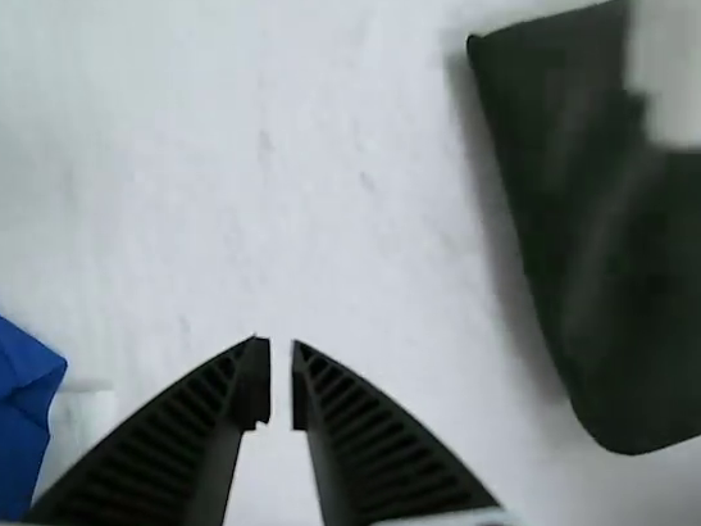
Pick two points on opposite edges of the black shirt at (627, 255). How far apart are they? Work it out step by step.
Actual span ≈ 16.7 cm
Opposite edges: (564, 13), (677, 443)
Span in pixels = √((677 - 564)² + (443 - 13)²) = 445 px
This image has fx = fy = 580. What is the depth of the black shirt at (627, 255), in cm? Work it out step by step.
Distance = focal length · actual span / span in pixels = 580 · 16.7 / 445 = 21.8 cm
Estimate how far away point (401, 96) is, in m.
0.212
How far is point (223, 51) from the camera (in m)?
0.212
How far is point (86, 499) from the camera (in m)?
0.085
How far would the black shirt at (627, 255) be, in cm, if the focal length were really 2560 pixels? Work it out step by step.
Distance = focal length · actual span / span in pixels = 2560 · 16.7 / 445 = 96.1 cm
